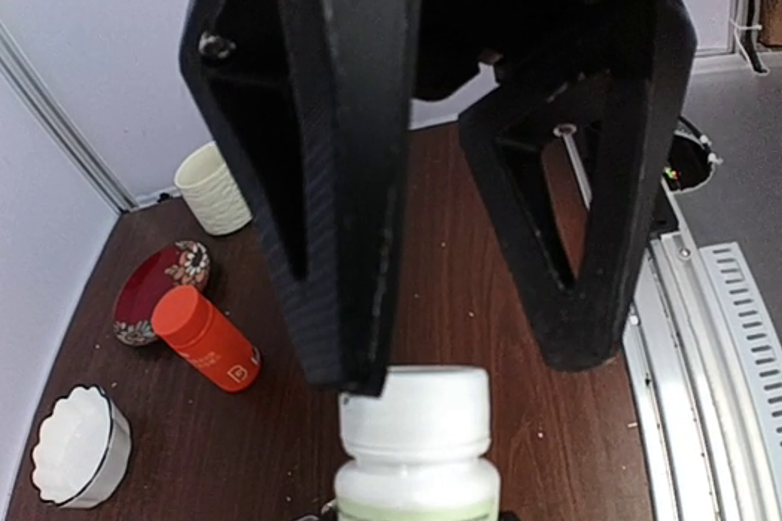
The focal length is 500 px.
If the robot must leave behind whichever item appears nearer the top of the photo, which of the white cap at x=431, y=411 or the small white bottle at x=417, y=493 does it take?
the small white bottle
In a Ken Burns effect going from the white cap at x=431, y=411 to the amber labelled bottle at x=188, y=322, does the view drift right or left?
left
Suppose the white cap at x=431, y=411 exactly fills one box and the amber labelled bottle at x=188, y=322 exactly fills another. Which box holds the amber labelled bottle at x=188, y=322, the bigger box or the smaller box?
the bigger box
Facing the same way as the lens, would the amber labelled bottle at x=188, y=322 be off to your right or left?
left
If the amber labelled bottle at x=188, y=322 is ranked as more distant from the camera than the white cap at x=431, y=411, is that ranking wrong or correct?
correct
